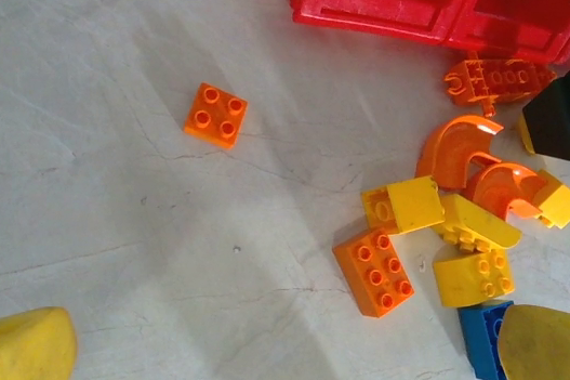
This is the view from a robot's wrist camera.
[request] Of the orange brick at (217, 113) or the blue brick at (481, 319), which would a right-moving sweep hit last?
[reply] the blue brick
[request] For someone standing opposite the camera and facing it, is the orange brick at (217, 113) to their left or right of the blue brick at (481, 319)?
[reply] right
